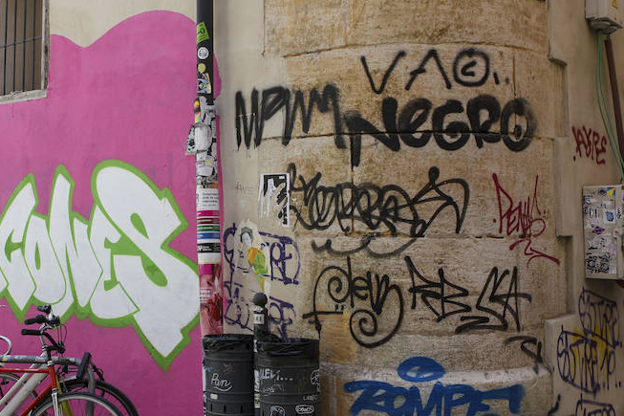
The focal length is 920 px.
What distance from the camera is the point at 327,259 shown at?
484 centimetres

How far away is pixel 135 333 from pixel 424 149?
2.27 meters

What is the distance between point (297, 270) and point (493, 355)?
1051mm

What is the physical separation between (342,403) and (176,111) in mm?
1962

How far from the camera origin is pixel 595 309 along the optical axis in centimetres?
562

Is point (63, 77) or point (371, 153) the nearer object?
point (371, 153)

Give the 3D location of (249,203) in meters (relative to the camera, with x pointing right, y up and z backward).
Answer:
(-0.35, 0.03, -5.16)

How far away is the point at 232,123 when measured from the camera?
5231mm

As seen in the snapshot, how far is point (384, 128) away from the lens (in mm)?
4704

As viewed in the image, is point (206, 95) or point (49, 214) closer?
point (206, 95)

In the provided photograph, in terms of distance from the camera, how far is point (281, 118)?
5.01 meters

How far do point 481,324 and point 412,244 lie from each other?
0.51 meters

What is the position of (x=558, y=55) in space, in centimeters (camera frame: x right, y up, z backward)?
(134, 84, -525)

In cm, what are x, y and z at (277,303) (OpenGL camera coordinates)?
(-19, -51, -504)

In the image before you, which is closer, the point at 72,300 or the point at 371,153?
the point at 371,153

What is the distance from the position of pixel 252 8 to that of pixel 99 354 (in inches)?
97.9

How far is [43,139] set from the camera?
6.36m

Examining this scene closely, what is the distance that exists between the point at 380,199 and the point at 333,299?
0.58 metres

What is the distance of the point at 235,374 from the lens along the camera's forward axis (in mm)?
4772

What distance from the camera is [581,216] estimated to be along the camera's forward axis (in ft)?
18.0

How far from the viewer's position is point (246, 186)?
518cm
